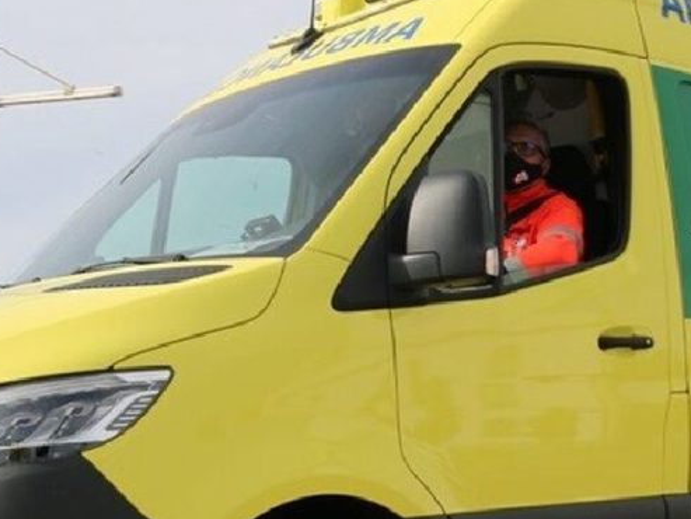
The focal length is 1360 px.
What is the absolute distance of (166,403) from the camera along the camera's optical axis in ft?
11.4

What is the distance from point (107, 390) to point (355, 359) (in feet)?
2.46

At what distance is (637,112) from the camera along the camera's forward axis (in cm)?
483

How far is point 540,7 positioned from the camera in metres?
4.59

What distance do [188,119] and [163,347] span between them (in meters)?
1.96

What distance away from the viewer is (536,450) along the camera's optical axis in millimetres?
4259

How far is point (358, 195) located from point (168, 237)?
2.75 feet

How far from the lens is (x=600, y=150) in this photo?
4.87 m

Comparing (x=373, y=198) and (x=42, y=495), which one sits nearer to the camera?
(x=42, y=495)

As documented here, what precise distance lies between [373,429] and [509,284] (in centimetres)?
70

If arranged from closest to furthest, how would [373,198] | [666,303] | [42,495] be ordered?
[42,495] → [373,198] → [666,303]

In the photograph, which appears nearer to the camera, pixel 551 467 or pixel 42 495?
pixel 42 495

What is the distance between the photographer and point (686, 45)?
512 cm

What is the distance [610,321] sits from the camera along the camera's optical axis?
177 inches

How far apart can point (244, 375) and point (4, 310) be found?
2.43ft

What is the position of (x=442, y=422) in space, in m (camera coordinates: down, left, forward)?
(0.49, -0.29, 4.04)

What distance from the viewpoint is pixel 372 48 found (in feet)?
15.3

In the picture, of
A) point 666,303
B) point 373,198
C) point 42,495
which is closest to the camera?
point 42,495

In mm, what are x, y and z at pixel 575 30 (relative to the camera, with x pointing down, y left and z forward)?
(-800, -800, 4697)

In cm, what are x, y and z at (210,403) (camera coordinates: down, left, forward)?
(37, 34, 354)

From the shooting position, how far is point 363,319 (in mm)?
3893

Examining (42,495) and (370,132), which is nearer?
(42,495)

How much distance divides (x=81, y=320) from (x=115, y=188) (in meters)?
1.67
